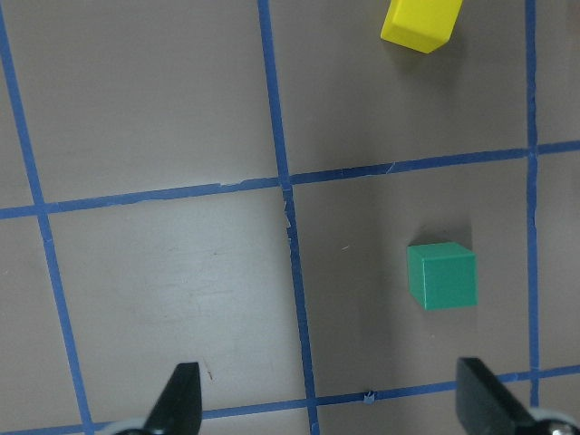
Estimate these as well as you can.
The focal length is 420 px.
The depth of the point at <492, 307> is 0.437 m.
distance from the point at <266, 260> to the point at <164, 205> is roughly 0.114 m
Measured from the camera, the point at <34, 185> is 0.405 m away.
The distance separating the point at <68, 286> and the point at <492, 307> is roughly 0.435 m.
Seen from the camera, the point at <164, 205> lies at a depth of 0.411 m.
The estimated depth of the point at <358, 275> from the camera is 0.429 m.
